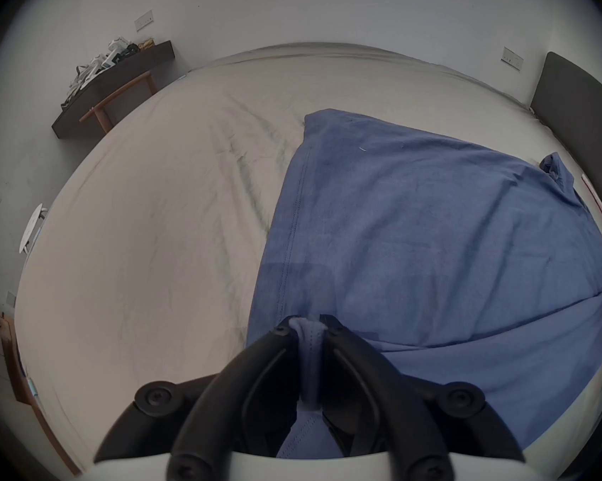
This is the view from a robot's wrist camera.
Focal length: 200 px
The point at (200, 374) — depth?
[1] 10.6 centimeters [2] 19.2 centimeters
[1] 10.6 centimeters

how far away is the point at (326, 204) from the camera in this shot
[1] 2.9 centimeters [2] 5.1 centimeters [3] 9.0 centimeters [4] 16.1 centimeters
[4] 16.1 centimeters

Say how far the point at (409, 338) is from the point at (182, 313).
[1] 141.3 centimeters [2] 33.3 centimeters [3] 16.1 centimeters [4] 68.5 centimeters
[3] 16.1 centimeters

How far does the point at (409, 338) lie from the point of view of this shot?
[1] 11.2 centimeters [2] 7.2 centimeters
[1] 11.2 centimeters

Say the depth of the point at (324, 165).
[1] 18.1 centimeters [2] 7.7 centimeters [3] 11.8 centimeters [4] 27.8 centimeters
[1] 18.1 centimeters

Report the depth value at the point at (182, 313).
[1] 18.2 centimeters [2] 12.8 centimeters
[2] 12.8 centimeters

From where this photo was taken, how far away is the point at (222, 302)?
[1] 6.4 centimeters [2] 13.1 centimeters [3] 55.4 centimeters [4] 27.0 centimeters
[2] 13.1 centimeters

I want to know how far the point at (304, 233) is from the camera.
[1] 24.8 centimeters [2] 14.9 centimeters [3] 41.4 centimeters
[2] 14.9 centimeters

